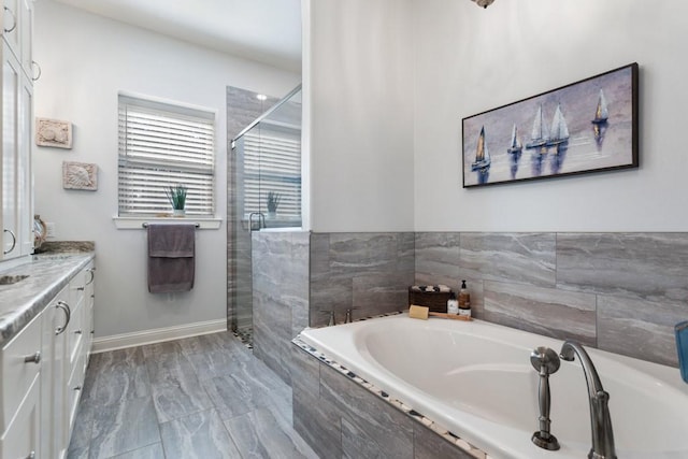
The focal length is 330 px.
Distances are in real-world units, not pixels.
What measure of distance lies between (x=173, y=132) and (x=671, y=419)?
3.84 metres

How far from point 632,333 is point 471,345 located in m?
0.64

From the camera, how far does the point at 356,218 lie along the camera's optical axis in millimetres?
2111

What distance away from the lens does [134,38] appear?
120 inches

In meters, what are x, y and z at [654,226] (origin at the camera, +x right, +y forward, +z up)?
(1.21, 1.29, 0.01)

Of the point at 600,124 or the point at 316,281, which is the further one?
the point at 316,281

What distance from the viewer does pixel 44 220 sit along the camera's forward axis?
8.79 ft

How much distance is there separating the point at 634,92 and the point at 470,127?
77 cm

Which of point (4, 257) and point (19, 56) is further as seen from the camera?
point (19, 56)

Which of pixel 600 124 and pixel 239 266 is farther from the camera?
pixel 239 266

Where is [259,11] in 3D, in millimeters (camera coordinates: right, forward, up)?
(-722, 2836, 1867)

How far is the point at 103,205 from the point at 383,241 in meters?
2.47

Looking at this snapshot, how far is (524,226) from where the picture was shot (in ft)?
5.65

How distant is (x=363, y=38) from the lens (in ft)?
7.00

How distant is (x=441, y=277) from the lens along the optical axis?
2.17 meters

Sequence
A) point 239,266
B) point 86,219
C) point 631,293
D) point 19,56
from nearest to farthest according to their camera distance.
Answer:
point 631,293 → point 19,56 → point 86,219 → point 239,266

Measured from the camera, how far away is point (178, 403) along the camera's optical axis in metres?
2.06

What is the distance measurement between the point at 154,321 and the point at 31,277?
199 cm

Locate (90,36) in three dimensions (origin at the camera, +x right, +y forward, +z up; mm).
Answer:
(-2185, 2861, 1670)

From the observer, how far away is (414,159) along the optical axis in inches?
92.8

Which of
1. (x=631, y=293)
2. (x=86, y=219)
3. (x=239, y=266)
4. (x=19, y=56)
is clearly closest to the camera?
(x=631, y=293)

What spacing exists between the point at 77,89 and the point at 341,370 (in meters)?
3.19

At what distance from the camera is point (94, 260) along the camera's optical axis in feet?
9.26
